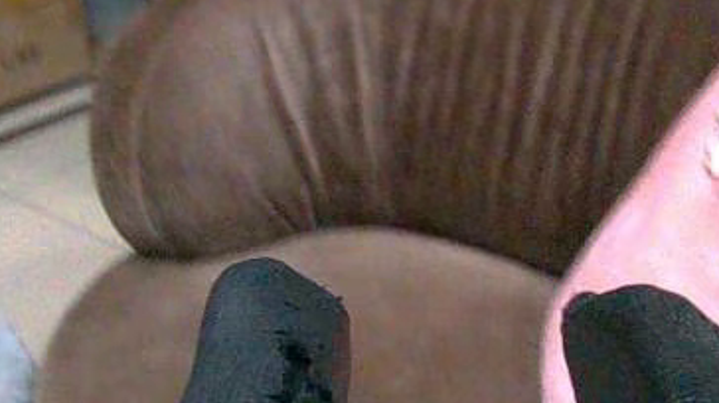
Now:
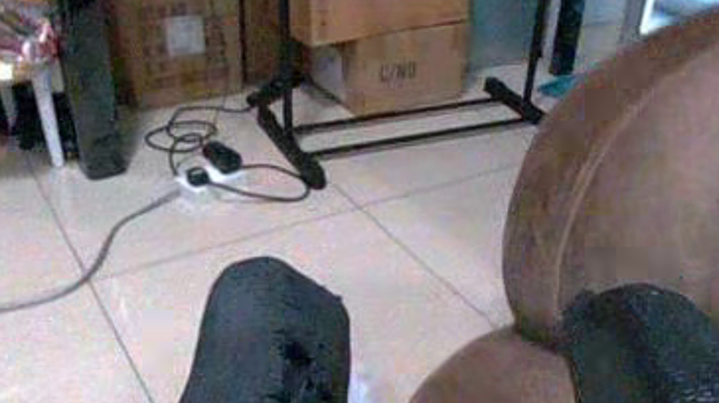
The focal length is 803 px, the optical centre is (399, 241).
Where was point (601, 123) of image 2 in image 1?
[136, 70]
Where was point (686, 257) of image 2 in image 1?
[235, 158]
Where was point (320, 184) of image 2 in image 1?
out of view
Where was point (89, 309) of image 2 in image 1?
out of view
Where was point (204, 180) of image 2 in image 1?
out of view
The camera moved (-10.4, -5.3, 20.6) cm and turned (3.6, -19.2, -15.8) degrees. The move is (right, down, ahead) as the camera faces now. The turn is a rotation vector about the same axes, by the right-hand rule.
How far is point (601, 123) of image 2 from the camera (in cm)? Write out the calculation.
Match in image 1: (136, 70)
Lens distortion: small
Corrected for the turn = (136, 70) rotated by (-3.6, 19.2, 15.8) degrees = (458, 102)
Parallax in x = 458 - 601 = -143 px
Pixels from centre = 458 - 399 = 59 px
Depth = (focal length * move right - pixels from centre * move ahead) / parallax = (803 * (-10.4) - 59 * 20.6) / (-143) = (-8351.2 - 1215.4) / (-143) = -9566.6 / (-143) = 66.9 cm
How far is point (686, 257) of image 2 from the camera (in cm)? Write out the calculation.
Match in image 1: (235, 158)
Lens distortion: small
Corrected for the turn = (235, 158) rotated by (-3.6, 19.2, 15.8) degrees = (525, 205)
Parallax in x = 525 - 686 = -161 px
Pixels from centre = 525 - 399 = 126 px
Depth = (focal length * move right - pixels from centre * move ahead) / parallax = (803 * (-10.4) - 126 * 20.6) / (-161) = (-8351.2 - 2595.6) / (-161) = -10946.8 / (-161) = 68.0 cm
